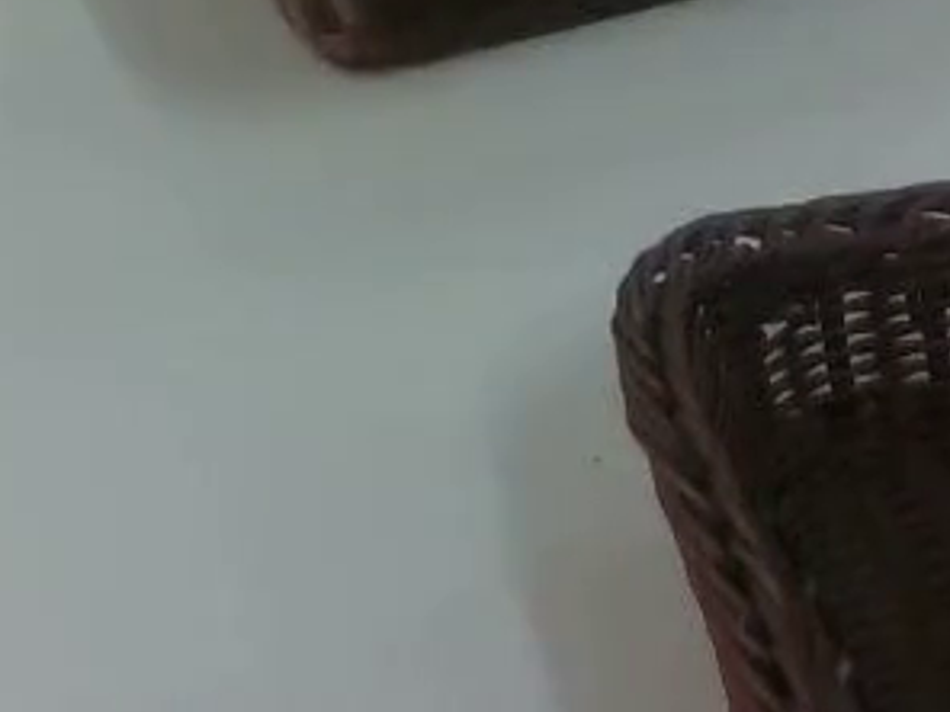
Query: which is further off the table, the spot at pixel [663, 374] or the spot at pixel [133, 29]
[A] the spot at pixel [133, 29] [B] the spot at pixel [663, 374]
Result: B
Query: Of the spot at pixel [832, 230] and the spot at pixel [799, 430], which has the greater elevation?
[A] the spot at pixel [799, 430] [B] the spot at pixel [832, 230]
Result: B
